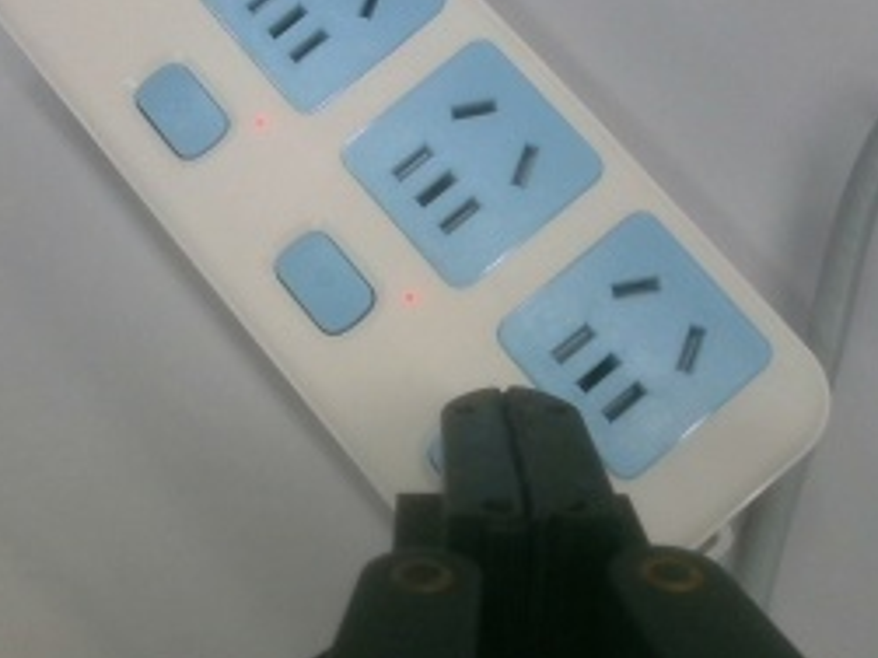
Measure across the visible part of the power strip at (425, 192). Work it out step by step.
Real size ≈ 7.0 cm
Edges: (262, 341), (554, 75)
Apparent size = √((554 − 262)² + (341 − 75)²) = 395 px
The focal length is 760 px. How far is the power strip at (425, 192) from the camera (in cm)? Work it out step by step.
Depth = focal length × real size ÷ apparent size = 760 × 7.0 ÷ 395 = 13.5 cm
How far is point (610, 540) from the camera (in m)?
0.078
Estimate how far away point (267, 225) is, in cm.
13.4
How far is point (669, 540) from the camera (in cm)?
12.5
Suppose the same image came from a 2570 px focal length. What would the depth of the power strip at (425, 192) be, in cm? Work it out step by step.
Depth = focal length × real size ÷ apparent size = 2570 × 7.0 ÷ 395 = 45.5 cm
